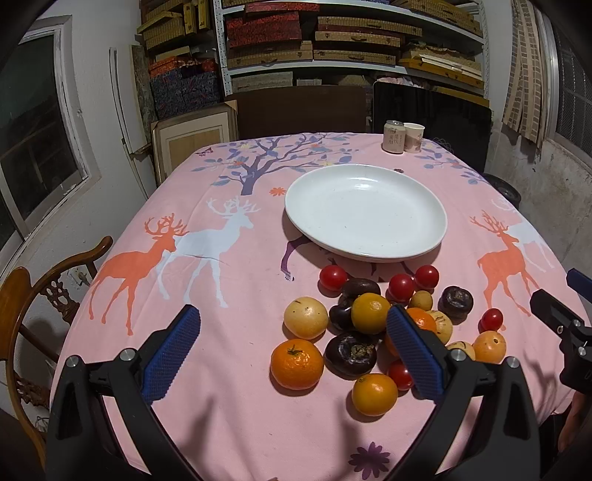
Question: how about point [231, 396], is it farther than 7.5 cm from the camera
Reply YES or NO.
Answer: YES

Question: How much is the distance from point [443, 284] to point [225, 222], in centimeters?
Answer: 34.1 cm

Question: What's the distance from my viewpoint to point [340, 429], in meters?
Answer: 0.139 m

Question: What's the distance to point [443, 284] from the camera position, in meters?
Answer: 0.243 m

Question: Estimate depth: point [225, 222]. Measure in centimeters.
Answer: 36.7 cm

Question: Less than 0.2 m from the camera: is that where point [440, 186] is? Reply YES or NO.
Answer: NO

